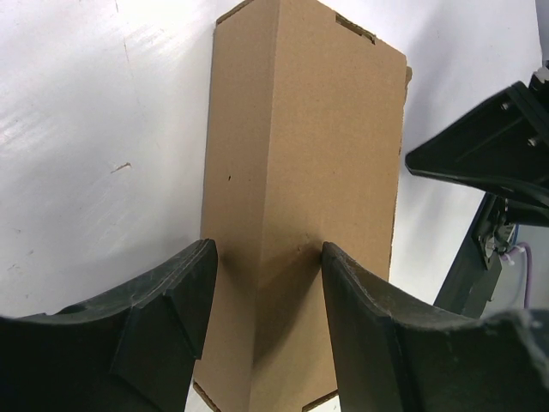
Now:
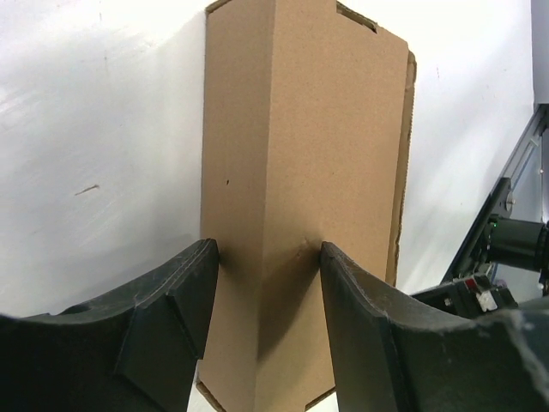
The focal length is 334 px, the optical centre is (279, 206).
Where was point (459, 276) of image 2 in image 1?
[479, 239]
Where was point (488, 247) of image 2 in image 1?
[506, 209]
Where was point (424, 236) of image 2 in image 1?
[439, 200]
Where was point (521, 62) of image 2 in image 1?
[526, 18]
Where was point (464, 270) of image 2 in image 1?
[483, 233]
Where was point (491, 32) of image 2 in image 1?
out of view
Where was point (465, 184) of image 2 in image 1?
hidden
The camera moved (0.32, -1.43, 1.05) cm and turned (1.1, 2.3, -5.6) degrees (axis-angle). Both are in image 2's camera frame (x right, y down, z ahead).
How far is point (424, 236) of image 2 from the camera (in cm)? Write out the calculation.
Same point in image 1: (439, 200)
Lens distortion: small
Without the rotation = (439, 200) rotated by (-1.1, -2.3, 5.6) degrees = (422, 221)
Shift in y = 221 - 236 = -15 px
Pixels from centre = 221 - 206 = 15 px
Depth = (focal length × move down - pixels from centre × move ahead) / shift = (334 × (-1.43) - 15 × 1.05) / (-15) = (-477.62 - 15.75) / (-15) = -493.37 / (-15) = 32.9 cm
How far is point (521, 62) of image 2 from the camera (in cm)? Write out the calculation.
Same point in image 1: (526, 18)
Lens distortion: small
Without the rotation = (526, 18) rotated by (-1.1, -2.3, 5.6) degrees = (520, 55)
Shift in y = 55 - 62 = -7 px, too small to triangulate
Estimated depth ≈ 47.6 cm
